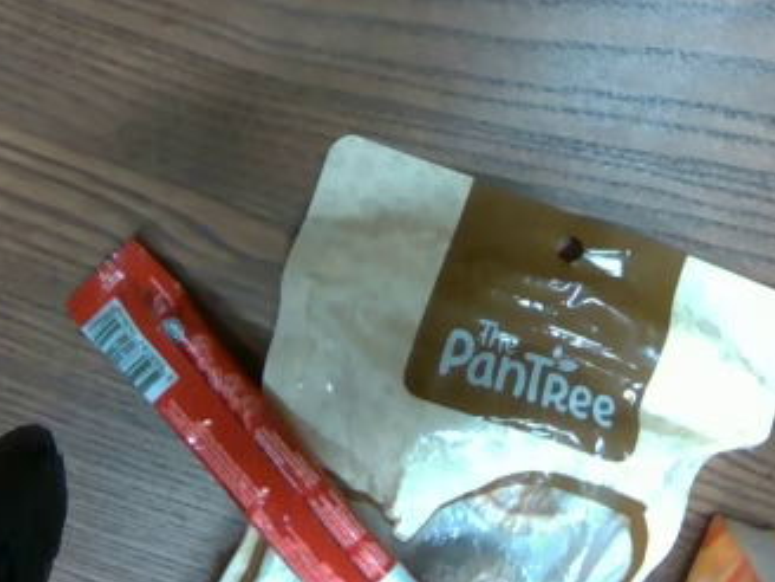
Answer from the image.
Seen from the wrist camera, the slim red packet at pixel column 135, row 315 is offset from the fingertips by 0.097 metres left.
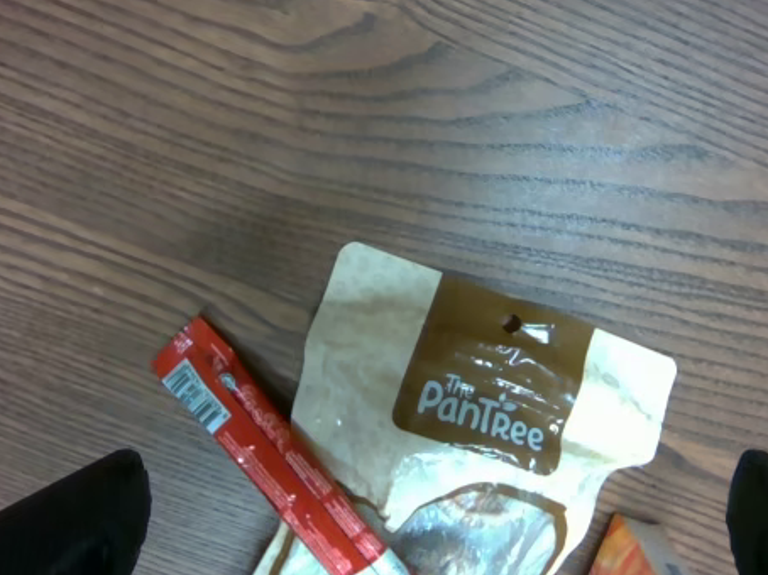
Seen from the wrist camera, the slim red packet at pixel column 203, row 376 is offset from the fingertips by 0.095 metres left.
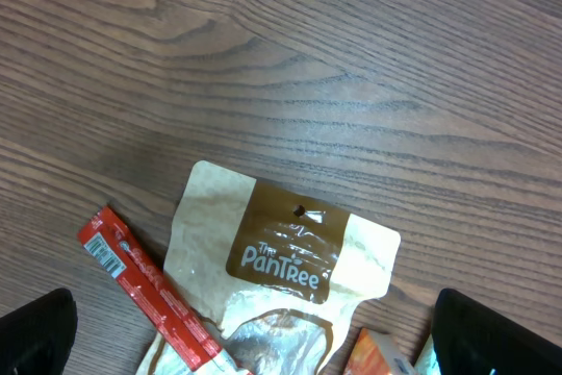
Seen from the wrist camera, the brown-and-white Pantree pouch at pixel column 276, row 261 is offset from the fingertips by 0.019 metres right.
